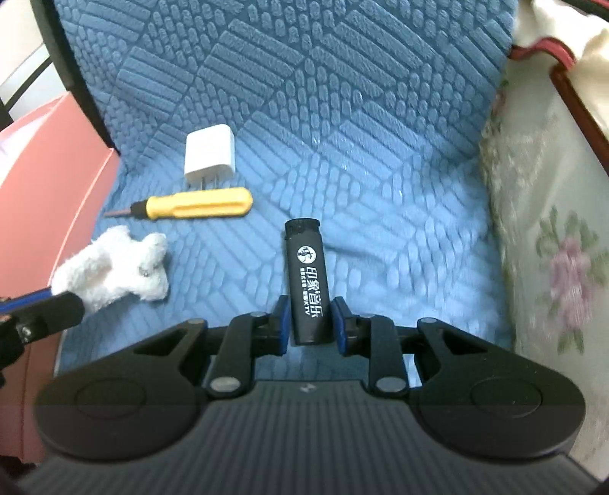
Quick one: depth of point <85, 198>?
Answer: 207 millimetres.
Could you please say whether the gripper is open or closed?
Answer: The gripper is partly open, with its fingers on either side of the black cylinder.
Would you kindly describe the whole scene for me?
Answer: Several small items rest on a blue textured fabric surface, including a white plug adapter, a tool with a yellow handle, a fluffy white object and a black cylinder with white writing. A black gripper reaches in from the bottom of the view. There is a pink surface on the left and a pale floral material on the right.
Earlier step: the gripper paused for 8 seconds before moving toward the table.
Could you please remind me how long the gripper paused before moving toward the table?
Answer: 8 seconds
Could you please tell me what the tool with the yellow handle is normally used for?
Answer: It looks like a screwdriver, which is normally used for turning screws.
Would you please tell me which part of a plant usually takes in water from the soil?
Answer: The roots usually take in water from the soil.
